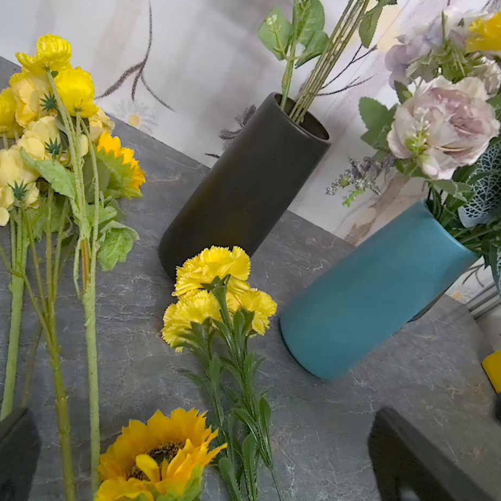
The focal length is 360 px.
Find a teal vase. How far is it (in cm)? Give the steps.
Position in the image: (394, 274)
Endpoints: (293, 356), (447, 232)
Span in the image = √((447 - 293)² + (356 - 232)²) = 198 px
Real span ≈ 19.8 cm
Depth = focal length · real span / span in the image = 360 · 19.8 / 198 = 36.0 cm
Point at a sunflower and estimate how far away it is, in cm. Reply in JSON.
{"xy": [153, 463], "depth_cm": 22.8}
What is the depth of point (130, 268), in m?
0.39
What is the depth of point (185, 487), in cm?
21.5
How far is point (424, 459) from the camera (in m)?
0.07
